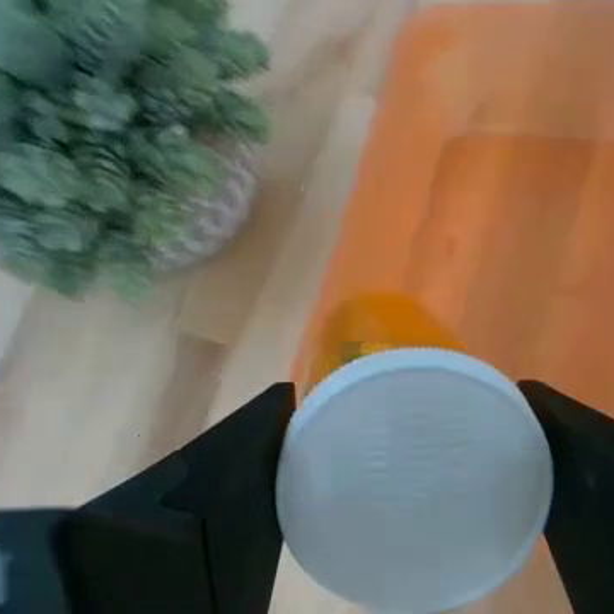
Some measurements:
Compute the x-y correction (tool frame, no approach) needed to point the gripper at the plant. Move the gripper 109 mm to the left and 59 mm up.
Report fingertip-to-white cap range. 24 mm away.
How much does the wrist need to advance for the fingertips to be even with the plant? Looks like 91 mm.
